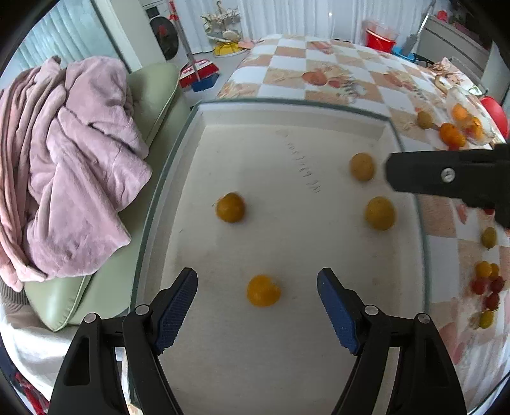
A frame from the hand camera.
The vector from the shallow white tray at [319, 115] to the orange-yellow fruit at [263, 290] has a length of 0.171 m.
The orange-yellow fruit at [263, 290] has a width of 0.021 m.
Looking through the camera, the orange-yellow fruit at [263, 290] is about 0.120 m away.
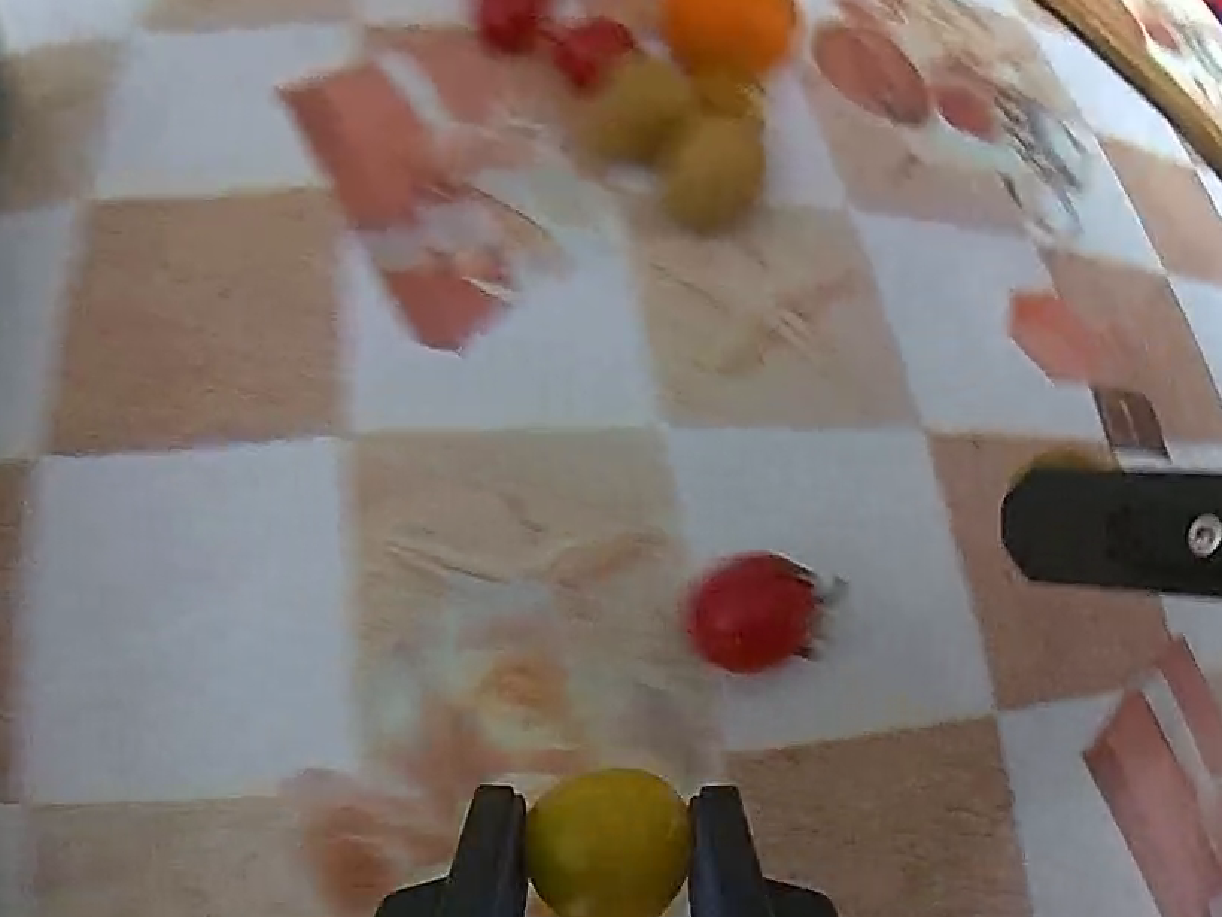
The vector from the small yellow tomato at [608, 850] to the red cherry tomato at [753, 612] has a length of 0.060 m.
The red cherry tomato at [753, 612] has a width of 0.024 m.
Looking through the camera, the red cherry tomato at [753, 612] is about 0.158 m away.
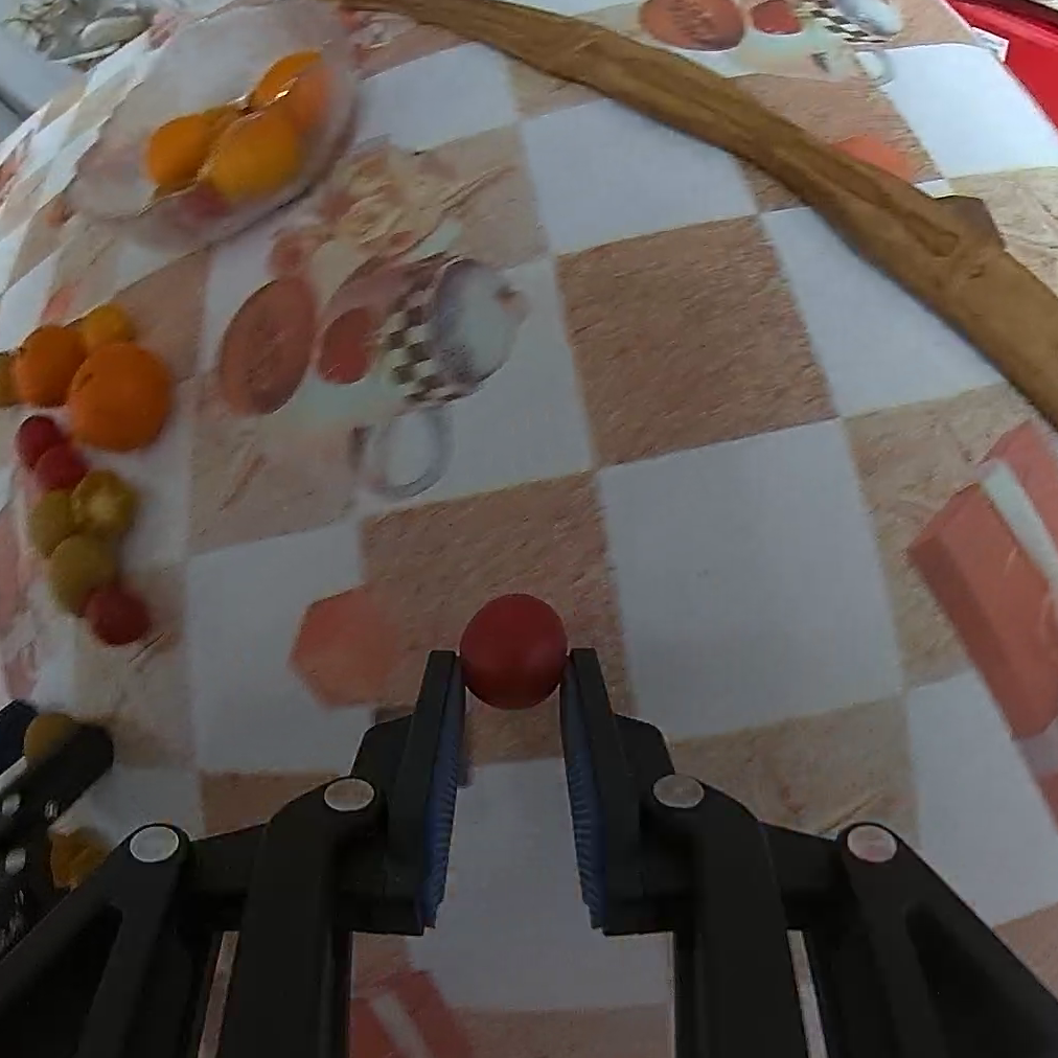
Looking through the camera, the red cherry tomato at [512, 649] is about 0.113 m away.
